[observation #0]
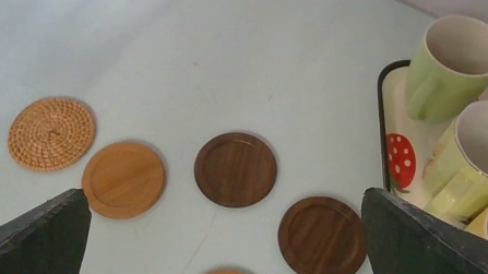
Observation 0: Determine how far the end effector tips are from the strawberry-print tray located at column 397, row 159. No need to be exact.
414 mm
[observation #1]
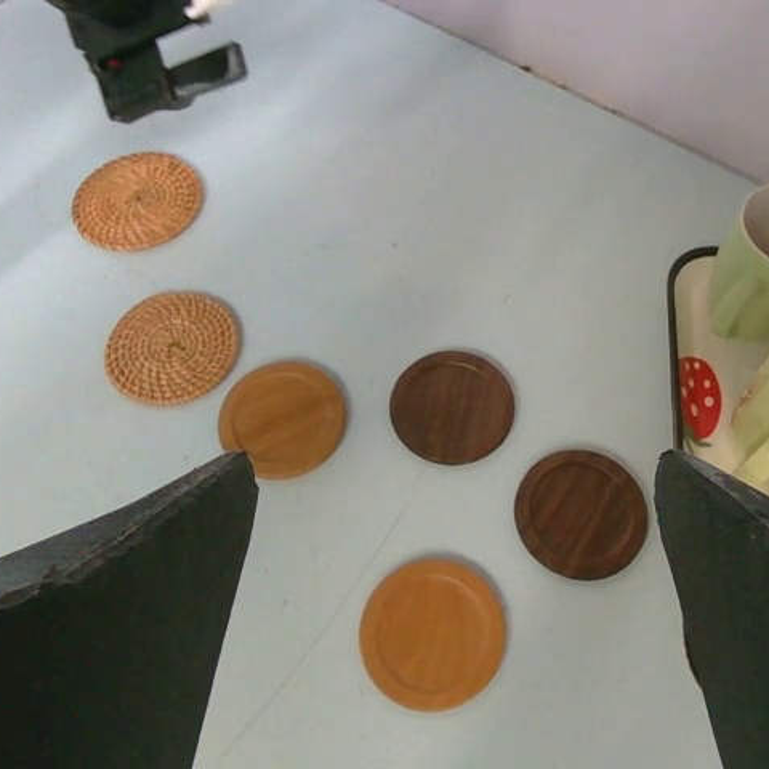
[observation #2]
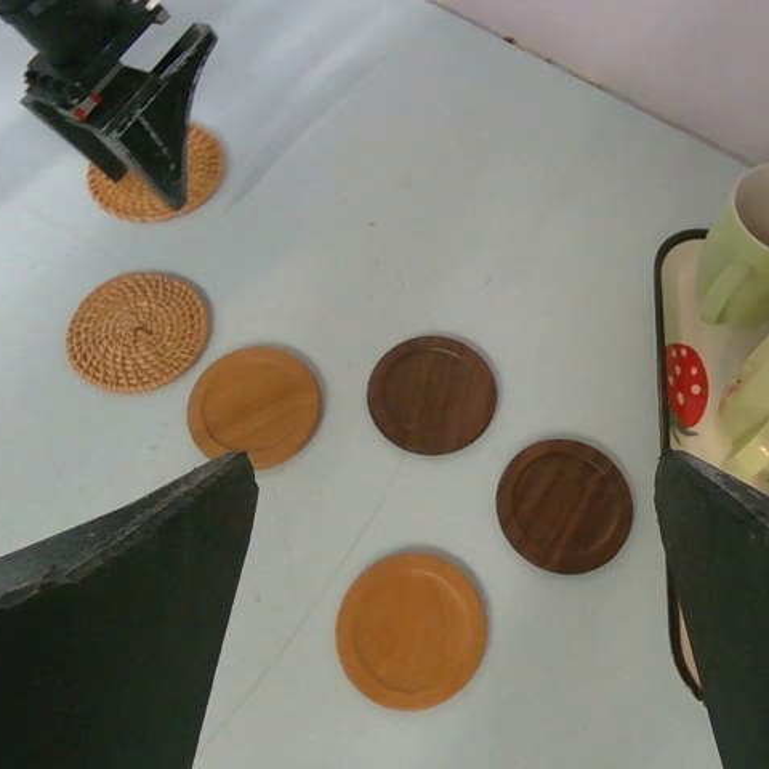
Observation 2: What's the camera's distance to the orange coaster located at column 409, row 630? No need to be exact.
413 mm
